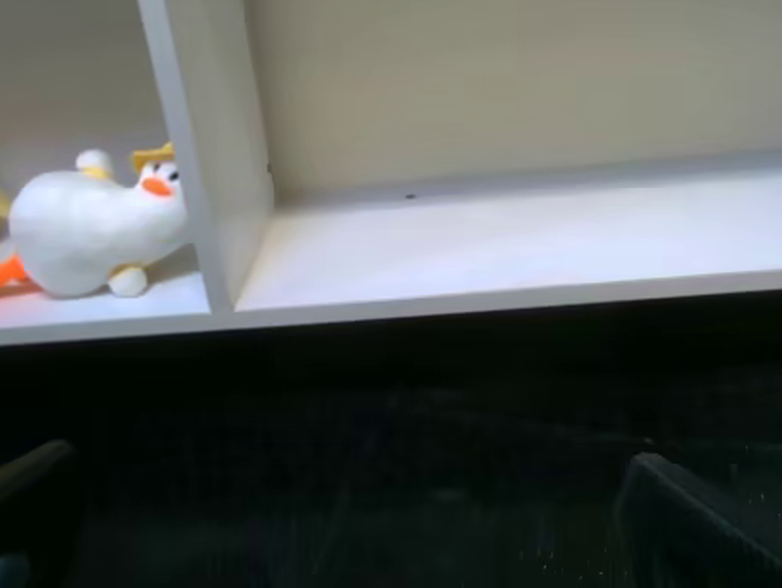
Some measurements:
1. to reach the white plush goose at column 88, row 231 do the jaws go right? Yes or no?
No
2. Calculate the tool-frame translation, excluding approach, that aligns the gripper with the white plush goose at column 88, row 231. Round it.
Left: 16 cm; down: 6 cm
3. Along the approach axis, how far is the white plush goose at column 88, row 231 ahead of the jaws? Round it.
23 cm
